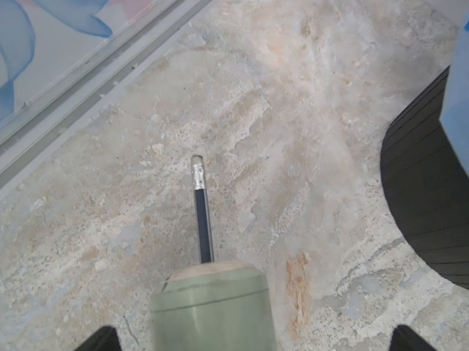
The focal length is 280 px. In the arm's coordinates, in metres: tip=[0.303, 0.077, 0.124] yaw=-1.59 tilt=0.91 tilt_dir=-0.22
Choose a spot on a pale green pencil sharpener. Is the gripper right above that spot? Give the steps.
Pale green pencil sharpener: at (213, 338)
Spot straight below the gripper: (242, 330)
Gap right in the image ≈ -0.012 m
Gap up in the image ≈ -0.002 m
Image right, in the arm's axes = (cos(yaw), sin(yaw)) = (cos(-1.59), sin(-1.59)) = (-0.019, -1.000)
Image up, in the arm's axes = (-sin(yaw), cos(yaw)) = (1.000, -0.019)
Move = gap right × image right + gap up × image up = -0.012 × (-0.019, -1.000) + (-0.002) × (1.000, -0.019) = (-0.002, 0.012) m
Target = tip + move = (0.303, 0.077) + (-0.002, 0.012) = (0.301, 0.089) m
Distance to move = √((-0.002)² + 0.012²) = 0.012 m
Lined up (within 0.02 m)? 0.012 < 0.02, so yes
